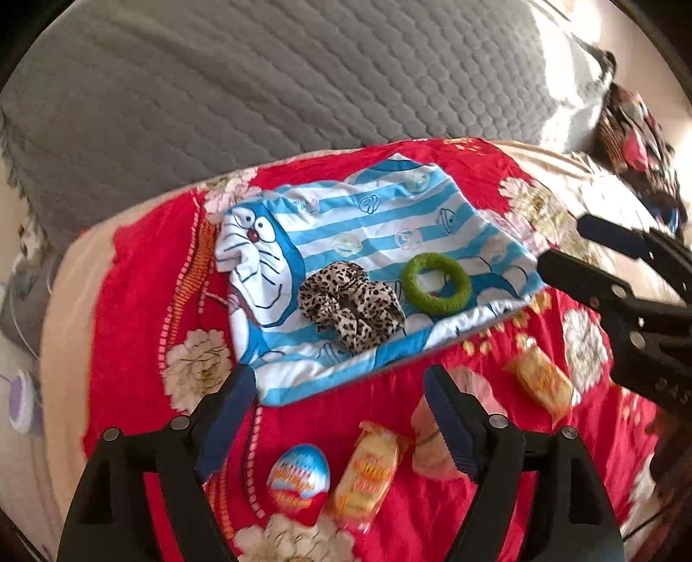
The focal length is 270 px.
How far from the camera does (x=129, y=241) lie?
0.324 meters

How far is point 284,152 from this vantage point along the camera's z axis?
0.468 m

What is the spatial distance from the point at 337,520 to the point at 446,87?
77.0cm

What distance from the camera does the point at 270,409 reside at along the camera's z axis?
0.231 m

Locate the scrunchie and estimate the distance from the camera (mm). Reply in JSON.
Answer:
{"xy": [353, 304], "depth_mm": 260}

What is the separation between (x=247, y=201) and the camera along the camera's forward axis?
31.2cm

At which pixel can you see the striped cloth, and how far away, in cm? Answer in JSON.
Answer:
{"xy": [368, 225], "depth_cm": 33.8}

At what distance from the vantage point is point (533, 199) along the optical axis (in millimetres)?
360

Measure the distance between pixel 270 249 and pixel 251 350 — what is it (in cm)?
13.2

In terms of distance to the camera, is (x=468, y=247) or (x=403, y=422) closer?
(x=403, y=422)

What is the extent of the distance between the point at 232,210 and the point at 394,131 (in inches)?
16.27

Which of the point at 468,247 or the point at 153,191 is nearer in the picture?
the point at 468,247

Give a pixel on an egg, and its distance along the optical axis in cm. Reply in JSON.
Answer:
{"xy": [299, 475], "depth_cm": 17.2}

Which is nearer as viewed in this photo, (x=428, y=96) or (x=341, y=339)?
(x=341, y=339)

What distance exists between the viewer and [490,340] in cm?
25.7

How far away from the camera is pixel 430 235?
12.94 inches

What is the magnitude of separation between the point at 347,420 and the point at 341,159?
400 millimetres

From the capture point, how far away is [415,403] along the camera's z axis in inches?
9.09

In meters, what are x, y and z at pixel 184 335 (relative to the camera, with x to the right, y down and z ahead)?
(-0.173, 0.043, 0.254)

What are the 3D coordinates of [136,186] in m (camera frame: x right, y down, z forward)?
(-0.407, -0.216, 0.379)
